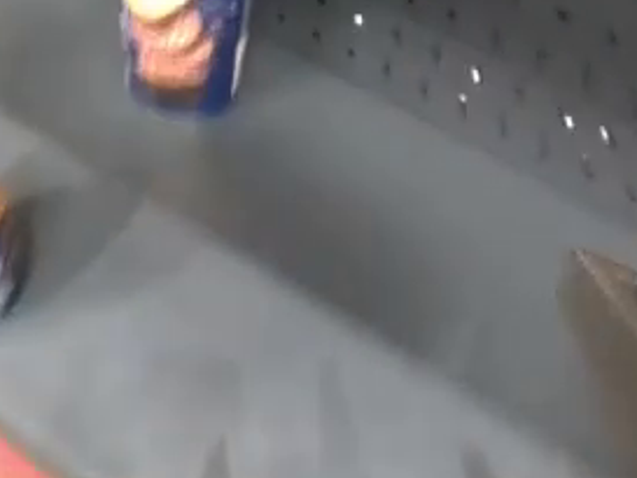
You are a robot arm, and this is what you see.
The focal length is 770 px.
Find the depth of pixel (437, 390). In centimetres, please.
38 centimetres
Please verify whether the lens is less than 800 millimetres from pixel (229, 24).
Yes
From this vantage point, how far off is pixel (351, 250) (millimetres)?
426 millimetres
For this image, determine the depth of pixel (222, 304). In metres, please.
0.39 metres
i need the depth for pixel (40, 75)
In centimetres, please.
47 centimetres
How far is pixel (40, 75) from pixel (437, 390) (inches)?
12 inches
